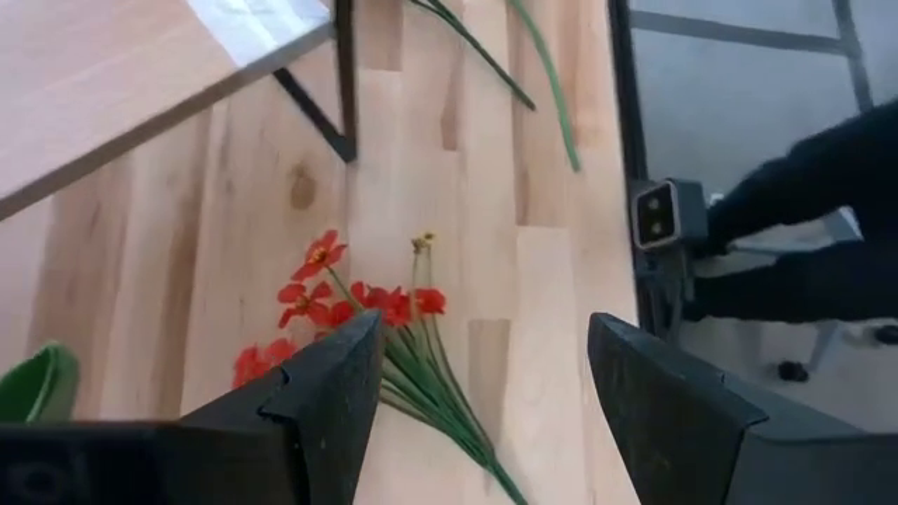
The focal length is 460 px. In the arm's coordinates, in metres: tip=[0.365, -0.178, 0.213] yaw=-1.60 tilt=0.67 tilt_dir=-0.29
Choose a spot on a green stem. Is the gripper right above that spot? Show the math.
Green stem: pixel (559, 93)
Where the gripper would land: (407, 372)
Error right in the picture: about 0.118 m
Error up in the picture: about 0.225 m
Picture right, in the arm's axes = (cos(yaw), sin(yaw)) = (cos(-1.60), sin(-1.60)) = (-0.029, -1.000)
Picture up, in the arm's axes = (-sin(yaw), cos(yaw)) = (1.000, -0.029)
Move = error right * picture right + error up * picture up = 0.118 * (-0.029, -1.000) + 0.225 * (1.000, -0.029) = (0.222, -0.125) m
Target = tip + move = (0.365, -0.178) + (0.222, -0.125) = (0.587, -0.303) m
Length of the move = sqrt(0.222^2 + (-0.125)^2) = 0.255 m
Lined up (within 0.02 m)? 0.255 >= 0.02, so no
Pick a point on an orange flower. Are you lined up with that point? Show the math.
Orange flower: pixel (326, 253)
Where the gripper would land: (407, 372)
Error right in the picture: about -0.053 m
Error up in the picture: about 0.062 m
Picture right, in the arm's axes = (cos(yaw), sin(yaw)) = (cos(-1.60), sin(-1.60)) = (-0.029, -1.000)
Picture up, in the arm's axes = (-sin(yaw), cos(yaw)) = (1.000, -0.029)
Move = error right * picture right + error up * picture up = -0.053 * (-0.029, -1.000) + 0.062 * (1.000, -0.029) = (0.064, 0.051) m
Target = tip + move = (0.365, -0.178) + (0.064, 0.051) = (0.429, -0.127) m
Length of the move = sqrt(0.064^2 + 0.051^2) = 0.082 m
Lined up (within 0.02 m)? 0.082 >= 0.02, so no
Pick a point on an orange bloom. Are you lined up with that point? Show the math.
Orange bloom: pixel (428, 296)
Where the gripper would land: (407, 372)
Error right in the picture: about 0.013 m
Error up in the picture: about 0.049 m
Picture right, in the arm's axes = (cos(yaw), sin(yaw)) = (cos(-1.60), sin(-1.60)) = (-0.029, -1.000)
Picture up, in the arm's axes = (-sin(yaw), cos(yaw)) = (1.000, -0.029)
Move = error right * picture right + error up * picture up = 0.013 * (-0.029, -1.000) + 0.049 * (1.000, -0.029) = (0.049, -0.014) m
Target = tip + move = (0.365, -0.178) + (0.049, -0.014) = (0.414, -0.192) m
Length of the move = sqrt(0.049^2 + (-0.014)^2) = 0.051 m
Lined up (within 0.02 m)? 0.051 >= 0.02, so no
